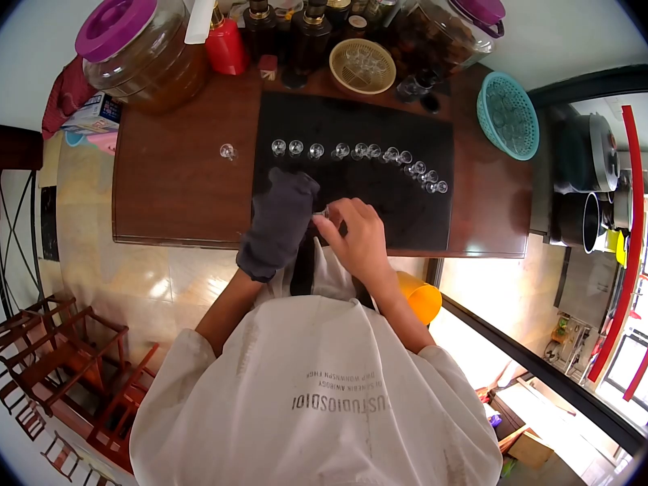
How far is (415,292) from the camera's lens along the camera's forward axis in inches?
48.44

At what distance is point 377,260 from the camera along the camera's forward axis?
0.326 metres

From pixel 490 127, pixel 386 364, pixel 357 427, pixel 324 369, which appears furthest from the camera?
pixel 490 127

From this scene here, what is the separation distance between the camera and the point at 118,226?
500 mm

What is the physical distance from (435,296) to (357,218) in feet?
3.504

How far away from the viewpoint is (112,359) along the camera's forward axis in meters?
1.098

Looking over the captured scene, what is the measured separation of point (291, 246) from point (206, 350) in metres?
0.197

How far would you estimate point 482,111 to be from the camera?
539mm

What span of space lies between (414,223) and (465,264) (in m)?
1.301

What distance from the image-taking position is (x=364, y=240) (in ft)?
1.035

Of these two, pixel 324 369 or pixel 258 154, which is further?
pixel 258 154

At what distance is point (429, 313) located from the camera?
1.208 m

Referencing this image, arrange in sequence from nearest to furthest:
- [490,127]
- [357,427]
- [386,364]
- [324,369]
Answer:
[357,427]
[324,369]
[386,364]
[490,127]

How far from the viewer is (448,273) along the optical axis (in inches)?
64.67

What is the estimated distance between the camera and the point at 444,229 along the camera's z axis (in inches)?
25.64

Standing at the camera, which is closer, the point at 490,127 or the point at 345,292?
the point at 345,292

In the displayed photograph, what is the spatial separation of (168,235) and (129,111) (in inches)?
14.83

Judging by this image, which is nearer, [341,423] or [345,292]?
[341,423]

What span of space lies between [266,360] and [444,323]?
1.620 meters

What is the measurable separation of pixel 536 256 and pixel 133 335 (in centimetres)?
319.1

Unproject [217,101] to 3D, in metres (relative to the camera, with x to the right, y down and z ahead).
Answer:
(-0.261, -0.351, 0.506)

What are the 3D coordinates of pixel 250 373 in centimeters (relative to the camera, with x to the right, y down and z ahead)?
(-7.4, 13.3, 22.1)

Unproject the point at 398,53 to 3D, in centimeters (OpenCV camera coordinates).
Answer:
(18.3, -46.1, 45.8)
